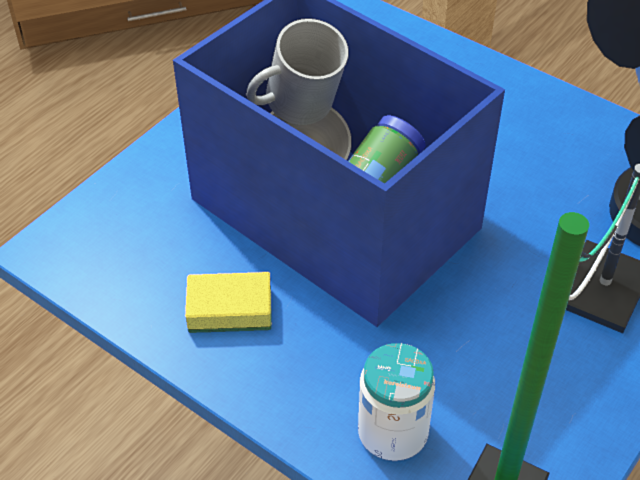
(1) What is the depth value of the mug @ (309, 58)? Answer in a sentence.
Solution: Seen from the camera, the mug @ (309, 58) lies at a depth of 124.7 centimeters.
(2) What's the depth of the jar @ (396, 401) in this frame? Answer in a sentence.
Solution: The distance between the lens and the jar @ (396, 401) is 98.8 centimeters.
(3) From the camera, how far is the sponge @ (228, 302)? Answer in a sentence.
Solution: Looking through the camera, the sponge @ (228, 302) is about 116.6 centimeters away.
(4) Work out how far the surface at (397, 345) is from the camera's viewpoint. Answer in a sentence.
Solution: The range from the camera to the surface at (397, 345) is 102.7 centimeters.
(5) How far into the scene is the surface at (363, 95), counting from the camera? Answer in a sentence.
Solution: The surface at (363, 95) has a depth from the camera of 127.6 centimeters.
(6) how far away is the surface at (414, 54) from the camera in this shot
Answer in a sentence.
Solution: The depth at the surface at (414, 54) is 117.0 centimeters.
